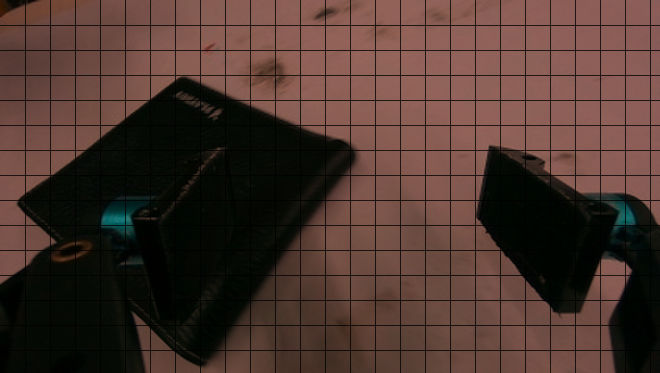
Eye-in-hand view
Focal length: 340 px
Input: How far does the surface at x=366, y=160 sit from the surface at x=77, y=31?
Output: Roughly 250 mm.
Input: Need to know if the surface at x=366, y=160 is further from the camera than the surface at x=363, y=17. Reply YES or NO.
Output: NO.
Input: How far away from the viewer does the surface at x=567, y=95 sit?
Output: Roughly 165 mm.
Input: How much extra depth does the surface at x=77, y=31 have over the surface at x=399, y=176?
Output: Roughly 102 mm.
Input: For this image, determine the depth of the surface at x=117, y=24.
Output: Roughly 252 mm.
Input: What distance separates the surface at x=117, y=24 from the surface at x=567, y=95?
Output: Roughly 299 mm.
